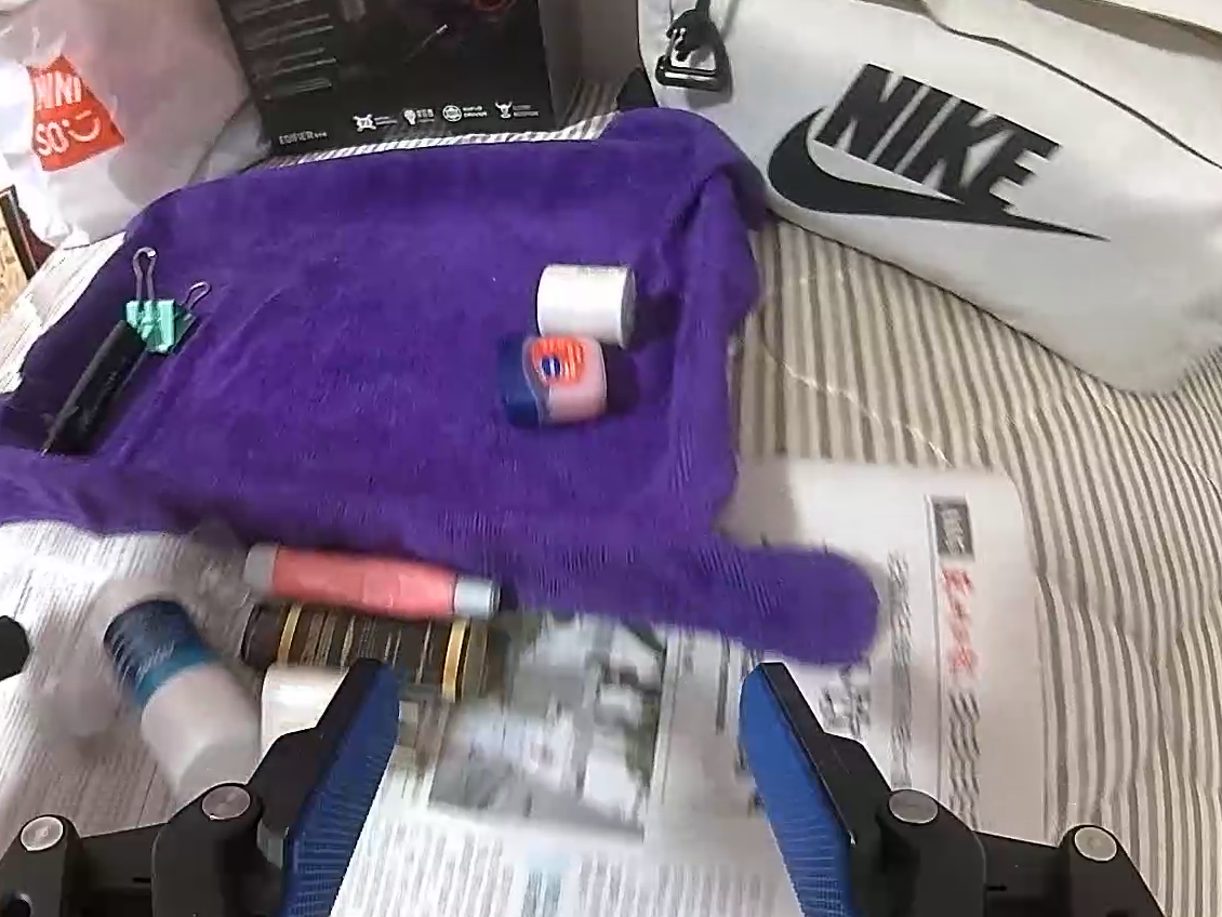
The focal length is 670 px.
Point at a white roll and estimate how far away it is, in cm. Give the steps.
Position in the image: (584, 301)
Endpoints: (536, 302), (633, 307)
Apparent size = sqrt((633 - 536)**2 + (307 - 302)**2) = 97 px
True size ~ 3.5 cm
Distance = focal length * true size / apparent size = 670 * 3.5 / 97 = 24.2 cm
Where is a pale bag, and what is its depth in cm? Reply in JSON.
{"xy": [998, 81], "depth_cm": 17.1}
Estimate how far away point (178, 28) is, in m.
0.292
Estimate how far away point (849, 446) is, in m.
0.217
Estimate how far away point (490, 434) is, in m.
0.232
